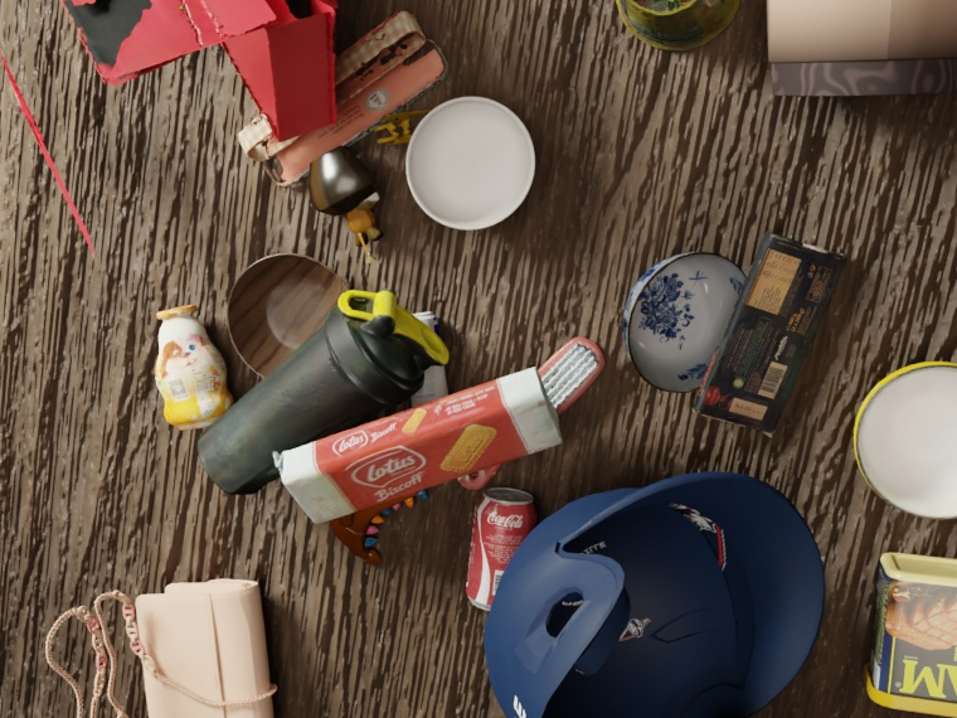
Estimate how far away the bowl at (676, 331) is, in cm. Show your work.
Endpoints: (711, 253), (651, 385)
Physical span: about 11.5 cm
Span in pixels = sqrt((711 - 651)^2 + (385 - 253)^2) = 145 px
Focal length: about 1160 px
Distance from the camera = focal length * physical span / span in pixels = 1160 * 11.5 / 145 = 92.0 cm
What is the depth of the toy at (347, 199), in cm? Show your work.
Endpoints: (310, 168), (381, 235)
Physical span: about 8.3 cm
Span in pixels = sqrt((381 - 310)^2 + (235 - 168)^2) = 98 px
Distance from the camera = focal length * physical span / span in pixels = 1160 * 8.3 / 98 = 98.2 cm
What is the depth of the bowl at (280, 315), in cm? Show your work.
Endpoints: (240, 360), (331, 269)
Physical span: about 11.3 cm
Span in pixels = sqrt((331 - 240)^2 + (360 - 269)^2) = 129 px
Distance from the camera = focal length * physical span / span in pixels = 1160 * 11.3 / 129 = 101.6 cm
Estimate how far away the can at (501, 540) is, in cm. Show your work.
Endpoints: (521, 490), (472, 605)
Physical span: about 10.7 cm
Span in pixels = sqrt((521 - 472)^2 + (605 - 490)^2) = 125 px
Distance from the camera = focal length * physical span / span in pixels = 1160 * 10.7 / 125 = 99.3 cm
